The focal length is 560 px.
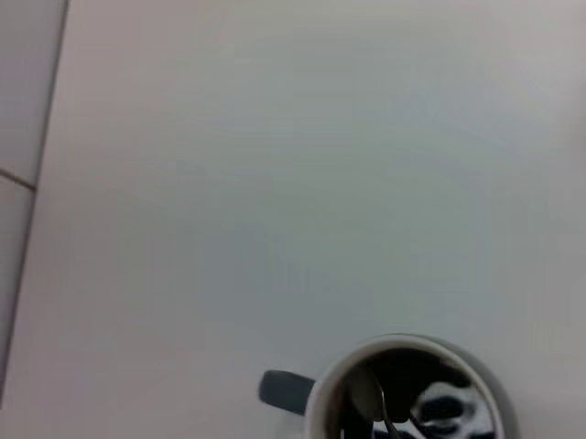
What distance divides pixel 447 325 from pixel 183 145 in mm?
229

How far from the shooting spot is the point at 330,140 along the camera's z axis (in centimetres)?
37.9

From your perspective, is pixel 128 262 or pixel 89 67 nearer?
pixel 128 262

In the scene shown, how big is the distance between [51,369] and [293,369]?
0.179 metres

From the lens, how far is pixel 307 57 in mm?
408

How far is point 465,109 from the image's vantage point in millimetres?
354

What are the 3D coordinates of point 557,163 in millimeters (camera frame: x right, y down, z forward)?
(156, -34, 324)

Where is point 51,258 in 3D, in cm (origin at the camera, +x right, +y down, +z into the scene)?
(-17.9, 2.8, 42.7)

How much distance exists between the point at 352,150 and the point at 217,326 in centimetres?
14.6

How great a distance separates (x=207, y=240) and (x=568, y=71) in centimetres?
25.2

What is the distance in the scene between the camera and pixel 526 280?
310 mm

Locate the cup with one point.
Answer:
(403, 389)

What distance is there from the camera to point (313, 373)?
33.3 cm

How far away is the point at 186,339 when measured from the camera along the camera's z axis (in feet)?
1.208

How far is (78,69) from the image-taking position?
1.586 ft

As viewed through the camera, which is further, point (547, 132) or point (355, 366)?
point (547, 132)

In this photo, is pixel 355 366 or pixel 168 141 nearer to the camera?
pixel 355 366

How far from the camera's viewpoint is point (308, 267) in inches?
13.98
